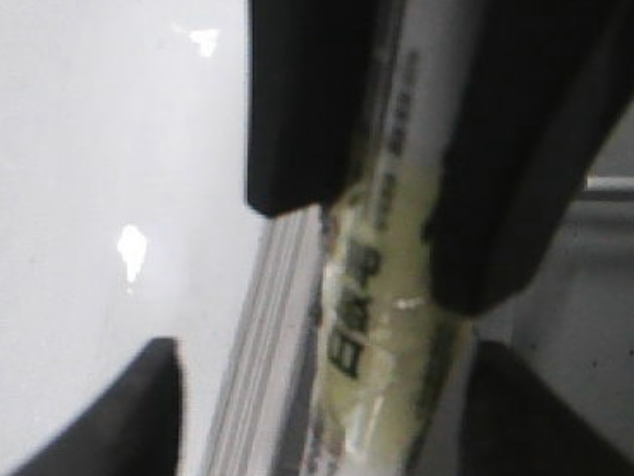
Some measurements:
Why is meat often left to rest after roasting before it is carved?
Resting allows the juices to redistribute, so that less liquid is lost when the meat is carved.
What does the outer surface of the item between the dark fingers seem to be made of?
Glossy plastic film
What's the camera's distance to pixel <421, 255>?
Depth: 9.2 centimetres.
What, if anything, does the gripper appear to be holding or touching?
The gripper appears to be holding a narrow, shiny, yellowish package with dark printed characters.
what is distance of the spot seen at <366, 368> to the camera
10.2 centimetres, roughly.
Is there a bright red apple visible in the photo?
No, there is no bright red apple visible in the photo.
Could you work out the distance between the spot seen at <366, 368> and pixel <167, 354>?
Straight line: 2.4 centimetres.
